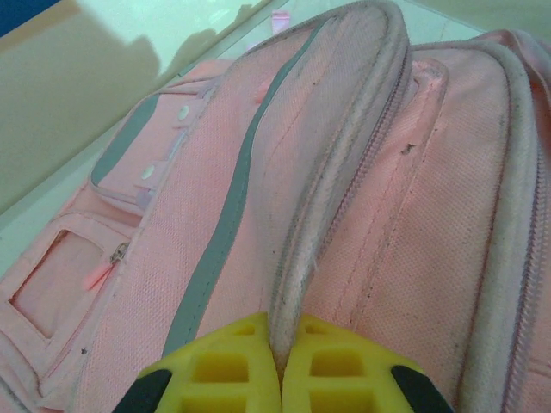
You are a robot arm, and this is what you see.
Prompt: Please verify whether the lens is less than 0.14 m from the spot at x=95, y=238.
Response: Nope.

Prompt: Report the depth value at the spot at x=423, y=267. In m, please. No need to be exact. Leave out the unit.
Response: 0.09

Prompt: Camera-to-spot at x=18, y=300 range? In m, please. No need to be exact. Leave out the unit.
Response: 0.28

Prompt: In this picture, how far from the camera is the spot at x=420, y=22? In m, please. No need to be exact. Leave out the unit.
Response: 0.44

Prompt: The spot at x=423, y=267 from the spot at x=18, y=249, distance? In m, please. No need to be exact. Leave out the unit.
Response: 0.40

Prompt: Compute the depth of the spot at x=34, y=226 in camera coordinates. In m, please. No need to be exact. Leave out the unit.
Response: 0.36

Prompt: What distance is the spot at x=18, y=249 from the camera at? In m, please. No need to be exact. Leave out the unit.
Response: 0.35

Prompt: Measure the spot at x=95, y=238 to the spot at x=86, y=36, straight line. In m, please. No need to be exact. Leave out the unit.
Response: 0.22

